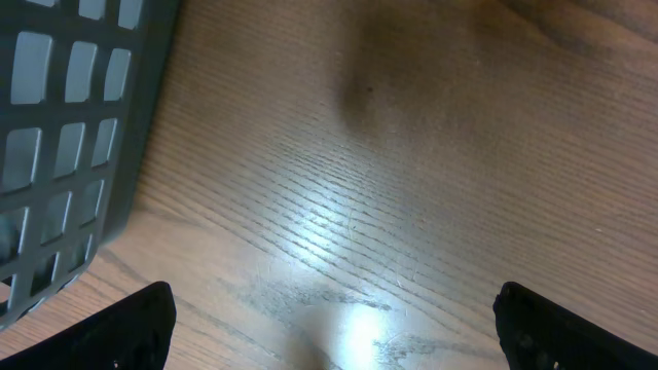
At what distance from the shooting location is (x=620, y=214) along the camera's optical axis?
188 millimetres

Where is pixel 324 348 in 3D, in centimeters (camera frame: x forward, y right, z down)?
(24.1, -0.5, 11.8)

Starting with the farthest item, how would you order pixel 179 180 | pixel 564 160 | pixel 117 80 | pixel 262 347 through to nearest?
pixel 262 347 > pixel 179 180 > pixel 564 160 > pixel 117 80

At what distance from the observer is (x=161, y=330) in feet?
0.304

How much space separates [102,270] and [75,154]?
14.3cm

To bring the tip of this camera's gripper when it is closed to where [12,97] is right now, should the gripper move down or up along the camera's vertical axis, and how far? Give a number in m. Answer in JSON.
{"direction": "up", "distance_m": 0.064}

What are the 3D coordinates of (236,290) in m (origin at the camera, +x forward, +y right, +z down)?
(0.241, -0.068, 0.076)

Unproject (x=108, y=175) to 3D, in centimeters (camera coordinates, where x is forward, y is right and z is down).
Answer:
(18.6, -12.5, -0.6)

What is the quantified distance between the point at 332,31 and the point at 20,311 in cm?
21.4

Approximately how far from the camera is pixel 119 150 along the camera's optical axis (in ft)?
0.620

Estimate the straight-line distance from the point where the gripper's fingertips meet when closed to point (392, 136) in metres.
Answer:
0.127

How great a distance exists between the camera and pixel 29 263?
5.94 inches

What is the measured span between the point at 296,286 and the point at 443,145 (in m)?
0.135

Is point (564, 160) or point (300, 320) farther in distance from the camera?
point (300, 320)

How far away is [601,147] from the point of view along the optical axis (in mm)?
182

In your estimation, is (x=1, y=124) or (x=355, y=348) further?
(x=355, y=348)

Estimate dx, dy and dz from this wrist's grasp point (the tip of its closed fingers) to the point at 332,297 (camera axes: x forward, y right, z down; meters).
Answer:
(0.135, 0.002, 0.043)

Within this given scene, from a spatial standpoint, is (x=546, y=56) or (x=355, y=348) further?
(x=355, y=348)

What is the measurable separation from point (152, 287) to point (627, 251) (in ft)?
0.800

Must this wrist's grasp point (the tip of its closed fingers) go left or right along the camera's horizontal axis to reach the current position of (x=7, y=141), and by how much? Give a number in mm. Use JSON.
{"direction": "left", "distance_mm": 116}

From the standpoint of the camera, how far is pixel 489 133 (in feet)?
0.623

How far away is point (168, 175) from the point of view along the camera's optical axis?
0.749ft

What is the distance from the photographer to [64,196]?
0.521ft

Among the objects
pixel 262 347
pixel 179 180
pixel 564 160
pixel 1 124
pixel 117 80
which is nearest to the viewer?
pixel 1 124

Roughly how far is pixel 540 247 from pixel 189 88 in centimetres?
23.8

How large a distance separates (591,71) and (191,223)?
0.258 metres

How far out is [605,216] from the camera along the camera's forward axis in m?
0.190
